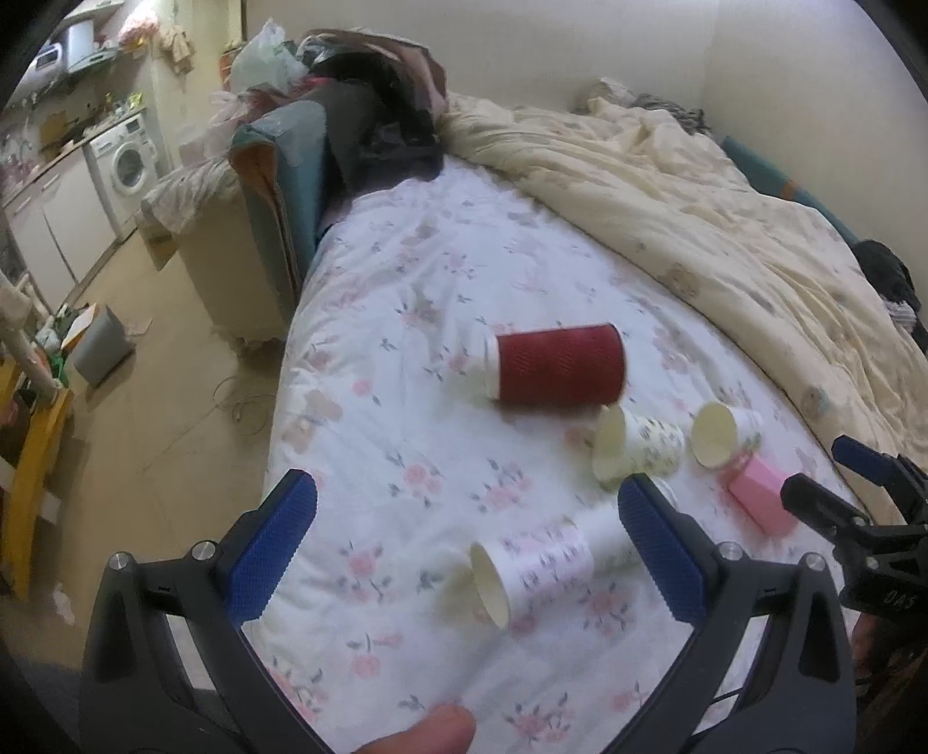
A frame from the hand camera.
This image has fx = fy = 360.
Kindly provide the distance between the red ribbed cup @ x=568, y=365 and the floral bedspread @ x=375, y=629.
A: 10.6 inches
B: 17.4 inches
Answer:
A
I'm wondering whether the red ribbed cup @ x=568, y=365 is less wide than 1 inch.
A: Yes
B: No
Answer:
B
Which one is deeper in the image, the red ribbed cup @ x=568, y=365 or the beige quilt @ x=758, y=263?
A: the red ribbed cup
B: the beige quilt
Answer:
B
